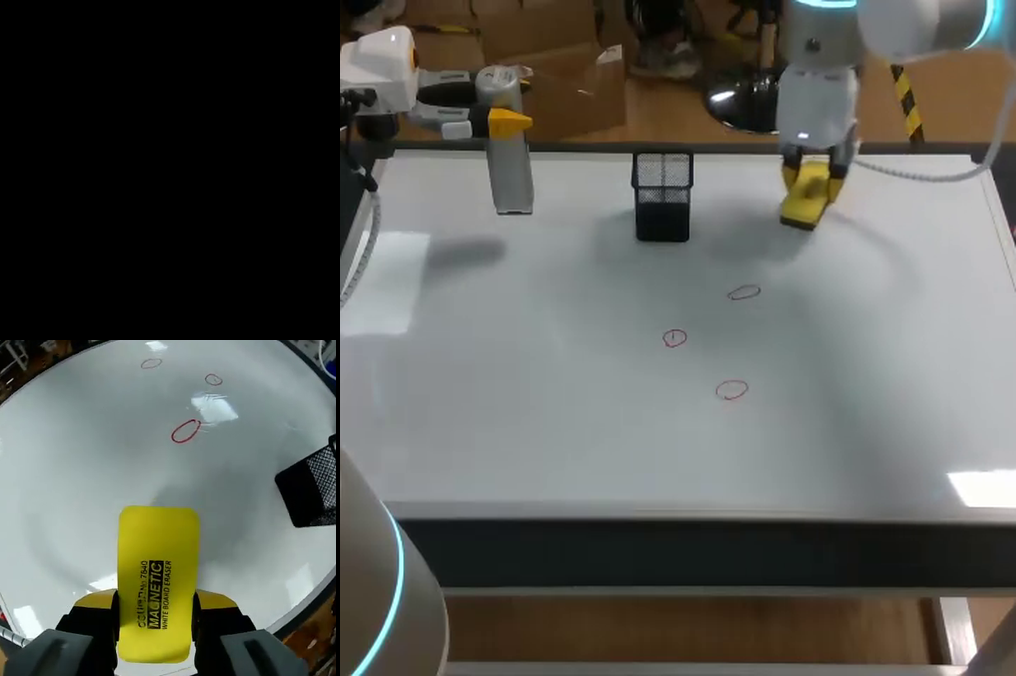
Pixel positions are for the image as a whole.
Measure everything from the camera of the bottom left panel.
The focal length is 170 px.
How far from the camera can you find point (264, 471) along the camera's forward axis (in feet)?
0.591

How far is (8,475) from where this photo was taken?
0.175m

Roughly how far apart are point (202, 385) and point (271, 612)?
12.18 inches

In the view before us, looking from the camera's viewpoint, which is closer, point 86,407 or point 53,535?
point 53,535

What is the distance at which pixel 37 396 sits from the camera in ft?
0.659

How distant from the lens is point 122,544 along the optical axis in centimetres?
9.3

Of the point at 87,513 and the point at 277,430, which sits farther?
the point at 277,430

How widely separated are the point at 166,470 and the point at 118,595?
5.09 inches

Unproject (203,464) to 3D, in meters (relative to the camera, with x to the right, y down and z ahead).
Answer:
(0.038, -0.046, 0.179)

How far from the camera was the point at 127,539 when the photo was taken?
3.69 inches

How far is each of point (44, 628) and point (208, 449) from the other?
30.6cm

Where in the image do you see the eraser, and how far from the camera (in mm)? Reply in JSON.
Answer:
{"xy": [159, 579], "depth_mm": 90}

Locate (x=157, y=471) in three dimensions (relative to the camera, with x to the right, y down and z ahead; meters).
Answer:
(-0.010, -0.038, 0.177)

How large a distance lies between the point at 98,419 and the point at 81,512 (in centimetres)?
12.0

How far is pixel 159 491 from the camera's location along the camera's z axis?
17.4cm

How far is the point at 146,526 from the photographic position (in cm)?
9.6

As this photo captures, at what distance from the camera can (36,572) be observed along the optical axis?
0.513 feet
